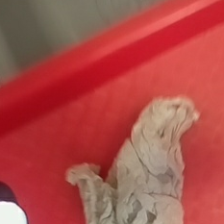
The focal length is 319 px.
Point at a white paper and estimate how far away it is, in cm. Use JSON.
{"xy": [137, 199], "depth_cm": 10.6}
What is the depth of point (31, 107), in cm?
14.0
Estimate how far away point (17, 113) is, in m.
0.140
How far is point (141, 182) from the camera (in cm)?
10.8
